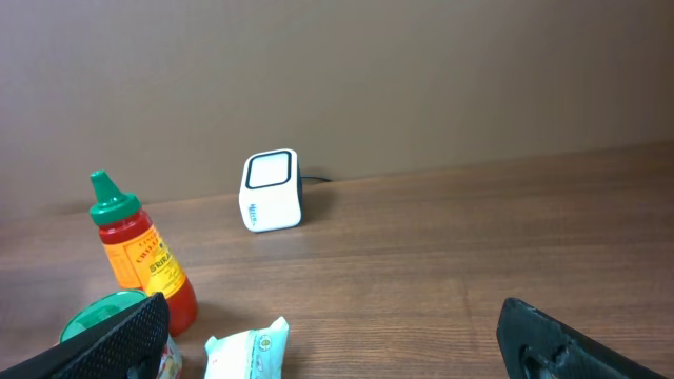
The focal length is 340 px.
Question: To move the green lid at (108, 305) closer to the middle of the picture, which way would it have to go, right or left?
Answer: Right.

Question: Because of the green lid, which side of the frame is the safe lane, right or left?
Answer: Right.

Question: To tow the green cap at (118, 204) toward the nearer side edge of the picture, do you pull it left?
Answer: Yes.

